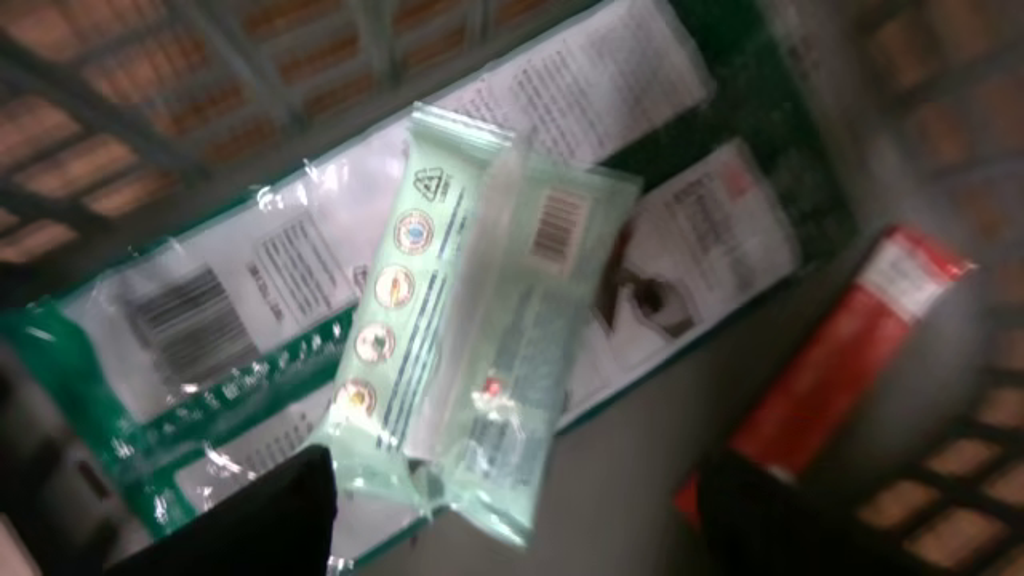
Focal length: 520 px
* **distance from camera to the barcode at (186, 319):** 179 millimeters
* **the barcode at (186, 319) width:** 30 millimeters
